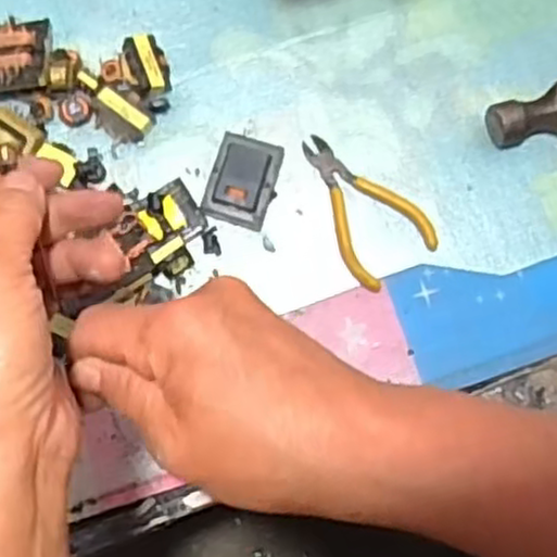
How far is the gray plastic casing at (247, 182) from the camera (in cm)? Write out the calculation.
Edge pixels: (257, 140), (230, 223)
True size ≈ 5.7 cm
Size in pixels = √((257 - 230)² + (223 - 140)²) = 87 px
Focal length ≈ 800 px
Depth = focal length × true size / size in pixels = 800 × 5.7 / 87 = 52.4 cm
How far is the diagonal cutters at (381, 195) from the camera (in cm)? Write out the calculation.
Edge pixels: (303, 142), (435, 250)
True size ≈ 10.9 cm
Size in pixels = √((435 - 303)² + (250 - 142)²) = 171 px
Depth = focal length × true size / size in pixels = 800 × 10.9 / 171 = 51.0 cm
